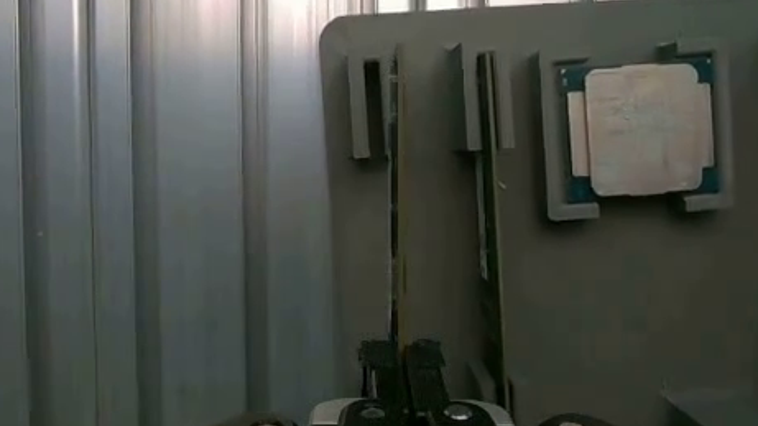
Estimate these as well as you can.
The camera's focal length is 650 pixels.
<question>How wide does the square silver processor measure?
A. 4.8 centimeters
B. 10.1 centimeters
C. 2.3 centimeters
D. 21.5 centimeters</question>
<answer>A.</answer>
<question>Please tell me the depth of the square silver processor as seen from the camera.
A. 9.7 centimeters
B. 21.3 centimeters</question>
<answer>B.</answer>
